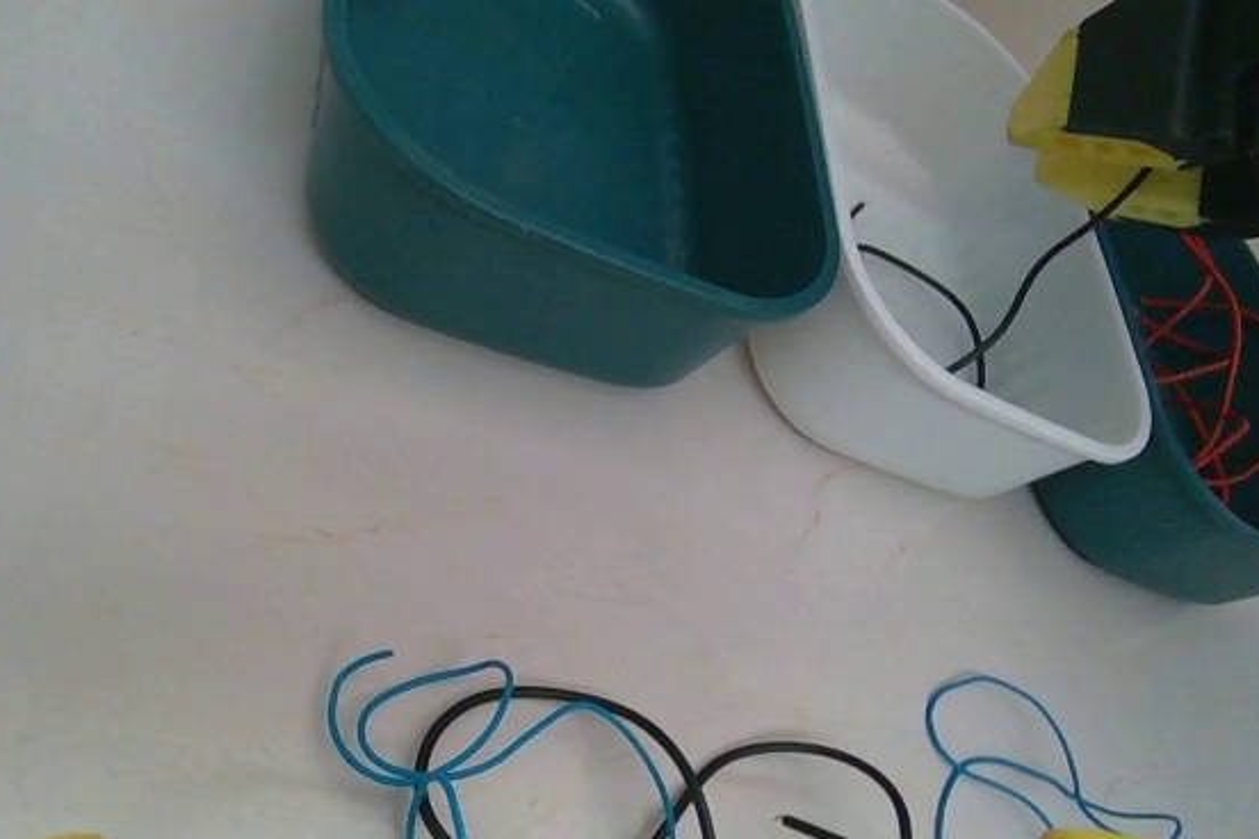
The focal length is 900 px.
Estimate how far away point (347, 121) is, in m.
0.214
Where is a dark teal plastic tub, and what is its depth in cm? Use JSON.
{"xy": [569, 183], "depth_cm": 32.8}
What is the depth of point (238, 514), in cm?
22.1
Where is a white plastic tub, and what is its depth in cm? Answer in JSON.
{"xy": [918, 85], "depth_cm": 44.0}
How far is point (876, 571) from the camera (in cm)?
33.1
